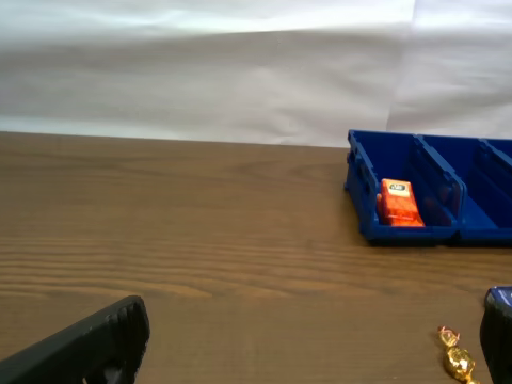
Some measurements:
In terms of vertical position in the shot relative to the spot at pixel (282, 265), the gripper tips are further down.
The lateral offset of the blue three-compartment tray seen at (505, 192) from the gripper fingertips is 23.1 cm right.
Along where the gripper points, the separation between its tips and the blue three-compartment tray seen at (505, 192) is 33.7 cm.
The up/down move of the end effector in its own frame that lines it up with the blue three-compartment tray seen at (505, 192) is 12.1 cm down.
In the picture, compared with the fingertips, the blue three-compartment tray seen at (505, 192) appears higher.
